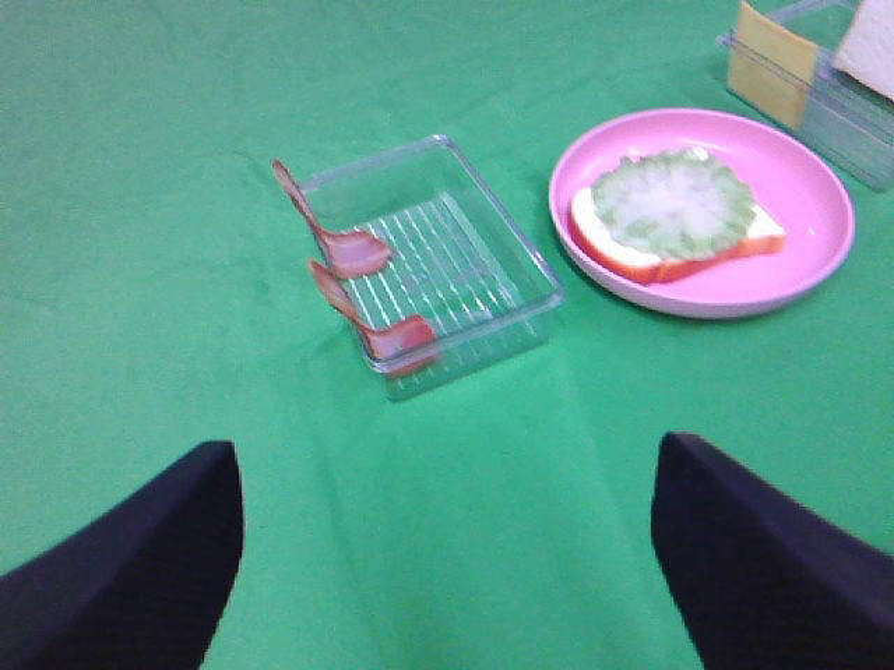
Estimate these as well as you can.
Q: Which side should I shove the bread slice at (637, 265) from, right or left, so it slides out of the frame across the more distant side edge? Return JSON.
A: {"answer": "right"}
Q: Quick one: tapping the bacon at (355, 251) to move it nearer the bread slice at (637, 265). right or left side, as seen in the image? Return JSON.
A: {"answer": "left"}
